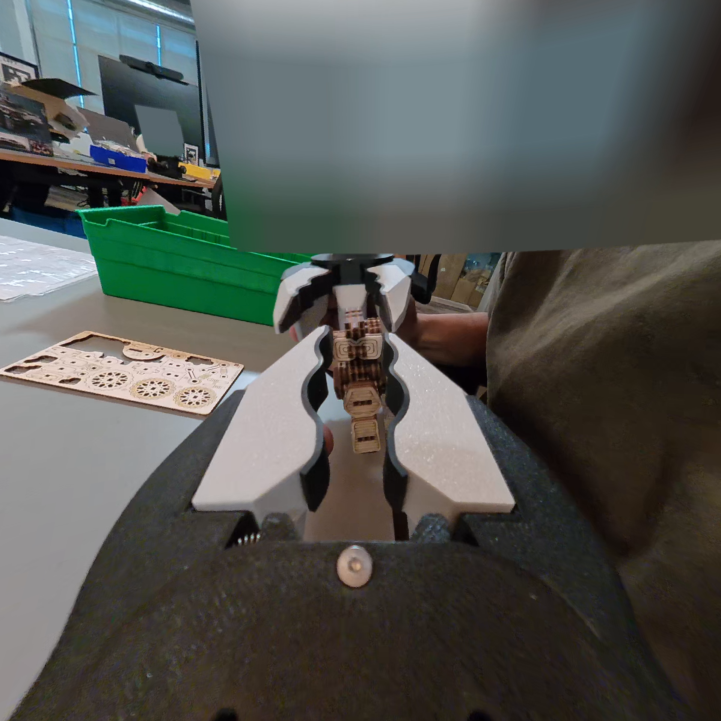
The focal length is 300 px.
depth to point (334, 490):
228 millimetres
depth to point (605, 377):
173 millimetres
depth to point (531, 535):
58 millimetres
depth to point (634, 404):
155 millimetres
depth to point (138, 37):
4984 millimetres
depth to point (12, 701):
111 millimetres
